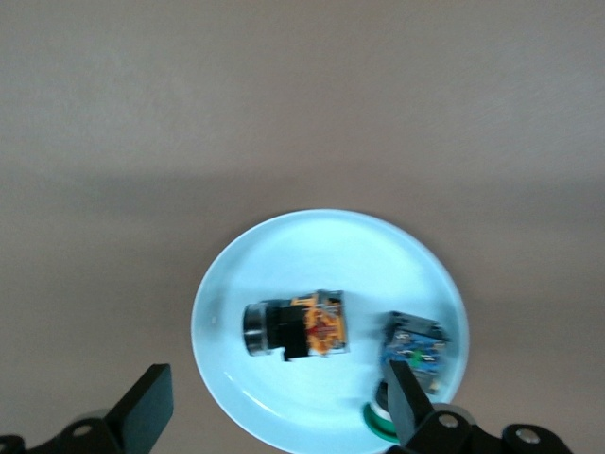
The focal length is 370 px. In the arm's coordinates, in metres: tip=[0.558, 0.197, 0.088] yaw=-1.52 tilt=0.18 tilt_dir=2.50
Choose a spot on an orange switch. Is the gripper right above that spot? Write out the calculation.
Orange switch: at (298, 326)
Where the gripper would land: (304, 297)
Error right in the image ≈ -0.003 m
Error up in the image ≈ -0.014 m
Image right, in the arm's axes = (cos(yaw), sin(yaw)) = (cos(-1.52), sin(-1.52)) = (0.051, -0.999)
Image up, in the arm's axes = (-sin(yaw), cos(yaw)) = (0.999, 0.051)
Move = error right × image right + error up × image up = -0.003 × (0.051, -0.999) + (-0.014) × (0.999, 0.051) = (-0.014, 0.002) m
New position = tip + move = (0.558, 0.197) + (-0.014, 0.002) = (0.544, 0.199) m
Distance to move = √((-0.014)² + 0.002²) = 0.014 m
Lined up (within 0.02 m)? 0.014 < 0.02, so yes
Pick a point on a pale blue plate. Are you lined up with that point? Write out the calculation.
Pale blue plate: at (312, 250)
Where the gripper would land: (304, 297)
Error right in the image ≈ 0.004 m
Error up in the image ≈ 0.029 m
Image right, in the arm's axes = (cos(yaw), sin(yaw)) = (cos(-1.52), sin(-1.52)) = (0.051, -0.999)
Image up, in the arm's axes = (-sin(yaw), cos(yaw)) = (0.999, 0.051)
Move = error right × image right + error up × image up = 0.004 × (0.051, -0.999) + 0.029 × (0.999, 0.051) = (0.029, -0.003) m
New position = tip + move = (0.558, 0.197) + (0.029, -0.003) = (0.587, 0.194) m
Distance to move = √(0.029² + (-0.003)²) = 0.029 m
Lined up (within 0.02 m)? 0.029 ≥ 0.02, so no
